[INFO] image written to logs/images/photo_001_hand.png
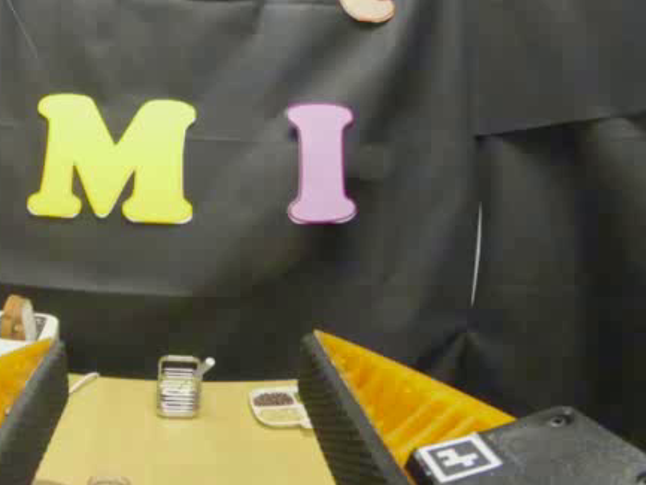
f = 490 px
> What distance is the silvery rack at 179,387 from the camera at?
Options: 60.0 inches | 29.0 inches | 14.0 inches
29.0 inches
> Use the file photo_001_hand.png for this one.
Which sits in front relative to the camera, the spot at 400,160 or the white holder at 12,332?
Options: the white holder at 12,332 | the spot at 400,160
the white holder at 12,332
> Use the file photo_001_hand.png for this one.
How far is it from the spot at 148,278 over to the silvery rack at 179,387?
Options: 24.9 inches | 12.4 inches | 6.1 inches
12.4 inches
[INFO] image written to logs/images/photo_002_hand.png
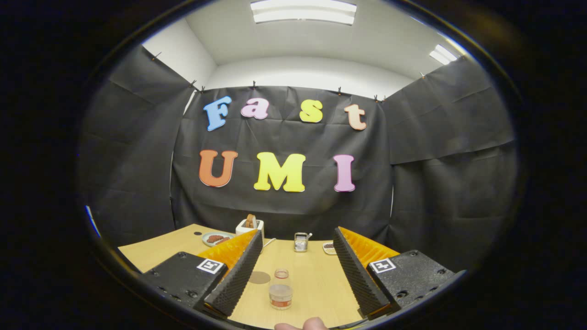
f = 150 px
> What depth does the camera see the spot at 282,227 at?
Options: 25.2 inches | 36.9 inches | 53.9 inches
36.9 inches
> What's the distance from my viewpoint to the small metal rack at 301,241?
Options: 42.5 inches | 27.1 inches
27.1 inches
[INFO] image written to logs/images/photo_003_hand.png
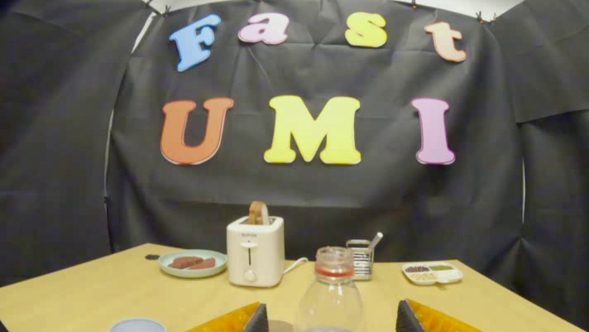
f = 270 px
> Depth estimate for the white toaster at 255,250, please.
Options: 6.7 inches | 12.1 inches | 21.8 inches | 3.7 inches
21.8 inches
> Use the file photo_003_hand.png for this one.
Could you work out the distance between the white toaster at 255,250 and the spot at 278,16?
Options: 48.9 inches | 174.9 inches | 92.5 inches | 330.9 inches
48.9 inches
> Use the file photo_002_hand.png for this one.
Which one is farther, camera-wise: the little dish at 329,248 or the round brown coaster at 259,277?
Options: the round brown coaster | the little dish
the little dish
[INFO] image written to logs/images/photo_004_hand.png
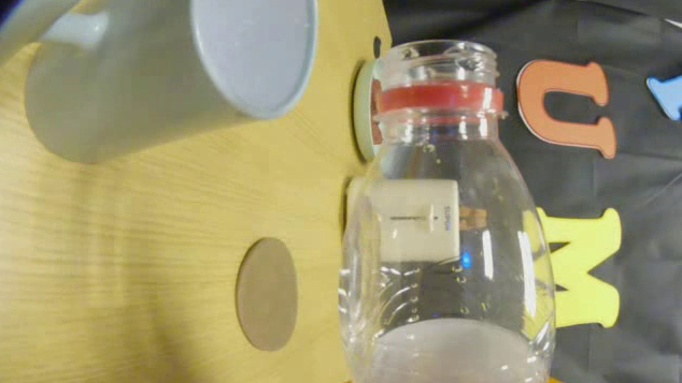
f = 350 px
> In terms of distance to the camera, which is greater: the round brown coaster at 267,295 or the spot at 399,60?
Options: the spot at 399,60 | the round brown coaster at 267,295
the round brown coaster at 267,295
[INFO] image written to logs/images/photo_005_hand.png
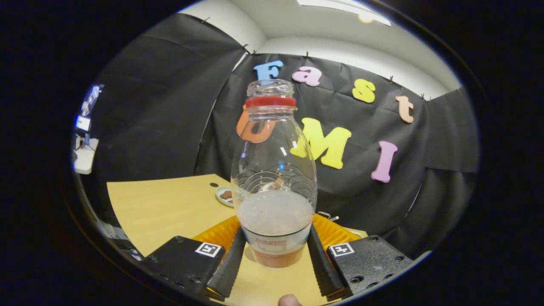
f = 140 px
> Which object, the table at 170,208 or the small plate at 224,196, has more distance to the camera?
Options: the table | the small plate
the small plate
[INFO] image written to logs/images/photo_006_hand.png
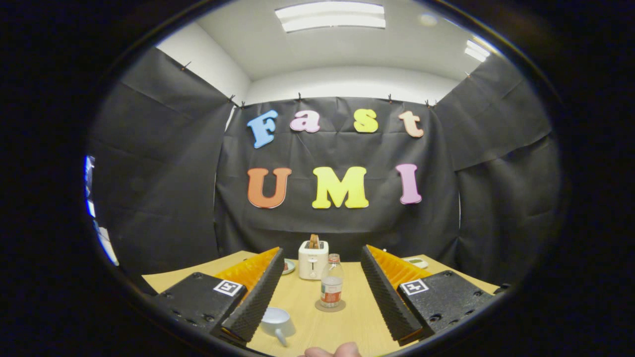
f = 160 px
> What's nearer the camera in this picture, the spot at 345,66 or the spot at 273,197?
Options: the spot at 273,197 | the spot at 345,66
the spot at 273,197
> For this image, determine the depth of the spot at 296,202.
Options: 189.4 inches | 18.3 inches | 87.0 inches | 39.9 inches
39.9 inches
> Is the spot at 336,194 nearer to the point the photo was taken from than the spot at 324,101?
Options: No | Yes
Yes
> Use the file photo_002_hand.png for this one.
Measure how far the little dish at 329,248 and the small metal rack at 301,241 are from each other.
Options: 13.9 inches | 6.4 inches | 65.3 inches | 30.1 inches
6.4 inches
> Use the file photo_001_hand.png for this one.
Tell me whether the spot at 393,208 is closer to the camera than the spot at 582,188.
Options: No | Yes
No
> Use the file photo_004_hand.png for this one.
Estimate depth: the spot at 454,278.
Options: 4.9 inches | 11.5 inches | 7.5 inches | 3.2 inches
3.2 inches
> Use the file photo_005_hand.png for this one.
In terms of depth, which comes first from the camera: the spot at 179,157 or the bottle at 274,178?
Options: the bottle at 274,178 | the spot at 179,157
the bottle at 274,178
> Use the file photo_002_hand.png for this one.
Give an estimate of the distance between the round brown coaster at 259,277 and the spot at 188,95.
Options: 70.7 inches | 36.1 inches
70.7 inches
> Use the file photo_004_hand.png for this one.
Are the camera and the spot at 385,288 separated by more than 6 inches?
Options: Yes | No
No
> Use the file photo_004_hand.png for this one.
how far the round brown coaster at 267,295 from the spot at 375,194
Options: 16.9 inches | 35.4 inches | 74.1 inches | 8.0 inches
8.0 inches
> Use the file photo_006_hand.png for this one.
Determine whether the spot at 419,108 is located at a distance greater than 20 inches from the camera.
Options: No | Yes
Yes
